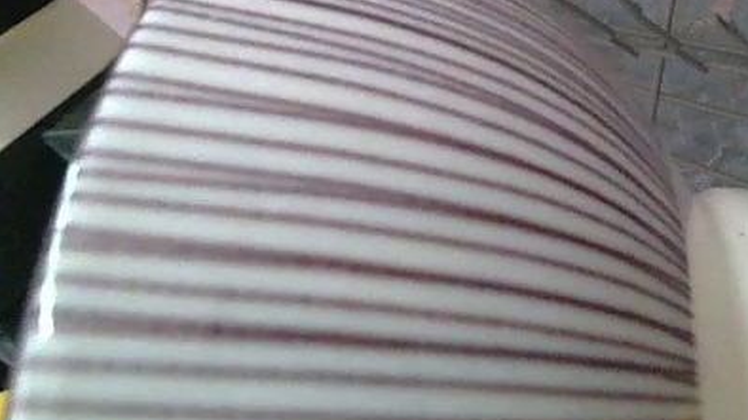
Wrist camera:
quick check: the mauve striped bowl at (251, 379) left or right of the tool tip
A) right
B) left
B) left

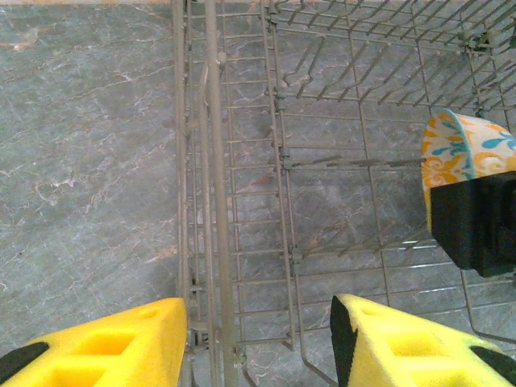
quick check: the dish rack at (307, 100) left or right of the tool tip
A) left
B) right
B) right

